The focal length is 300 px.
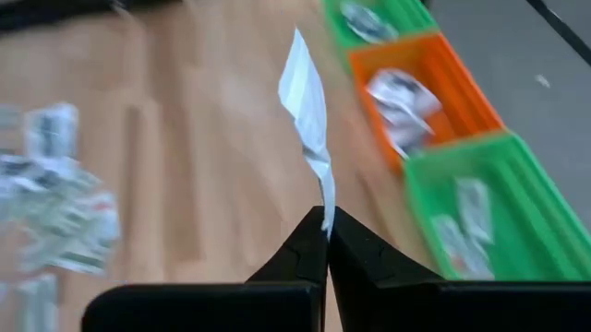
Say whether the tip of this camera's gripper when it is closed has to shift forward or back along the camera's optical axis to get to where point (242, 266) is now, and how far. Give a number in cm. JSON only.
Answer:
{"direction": "forward", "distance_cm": 18.7}

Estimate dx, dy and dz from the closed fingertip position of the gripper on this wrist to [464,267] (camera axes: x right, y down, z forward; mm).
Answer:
(136, 73, 159)

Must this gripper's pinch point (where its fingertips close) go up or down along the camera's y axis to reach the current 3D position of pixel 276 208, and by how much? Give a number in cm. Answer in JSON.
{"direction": "down", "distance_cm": 2.7}

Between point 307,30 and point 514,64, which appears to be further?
point 514,64

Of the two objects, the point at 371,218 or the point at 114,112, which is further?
the point at 114,112

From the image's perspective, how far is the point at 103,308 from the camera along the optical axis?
0.035 meters

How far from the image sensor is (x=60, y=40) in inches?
18.76

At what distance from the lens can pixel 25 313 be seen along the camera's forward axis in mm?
289

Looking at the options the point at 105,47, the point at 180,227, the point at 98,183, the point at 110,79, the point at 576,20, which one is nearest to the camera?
the point at 180,227

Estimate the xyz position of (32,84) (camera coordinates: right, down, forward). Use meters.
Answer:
(-0.395, -0.120, 0.435)

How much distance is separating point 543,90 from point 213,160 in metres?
1.630

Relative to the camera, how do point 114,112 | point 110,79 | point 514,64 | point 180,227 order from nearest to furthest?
point 180,227, point 114,112, point 110,79, point 514,64

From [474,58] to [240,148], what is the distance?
1566 millimetres

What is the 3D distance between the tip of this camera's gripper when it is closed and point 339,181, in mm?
223

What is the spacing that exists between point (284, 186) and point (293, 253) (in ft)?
0.863

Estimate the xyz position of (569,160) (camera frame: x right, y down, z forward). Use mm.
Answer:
(1093, -22, 1208)

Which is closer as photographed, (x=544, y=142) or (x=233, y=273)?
(x=233, y=273)

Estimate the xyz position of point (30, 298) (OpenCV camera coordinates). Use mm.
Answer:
(-269, 132, 295)

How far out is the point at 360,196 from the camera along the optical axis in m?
0.320

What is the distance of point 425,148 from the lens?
0.336 metres

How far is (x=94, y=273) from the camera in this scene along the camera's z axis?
30.3cm

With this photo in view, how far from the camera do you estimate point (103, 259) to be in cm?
30.8

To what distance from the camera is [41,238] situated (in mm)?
322

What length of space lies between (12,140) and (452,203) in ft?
1.781

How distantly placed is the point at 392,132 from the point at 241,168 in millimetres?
179

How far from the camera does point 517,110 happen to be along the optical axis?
1337 millimetres

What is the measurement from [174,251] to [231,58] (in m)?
0.274
